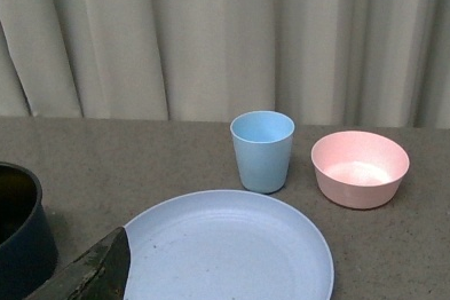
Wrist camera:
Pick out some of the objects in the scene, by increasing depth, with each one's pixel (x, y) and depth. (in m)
- blue cup: [262, 141]; 0.587 m
- pink bowl: [357, 170]; 0.608 m

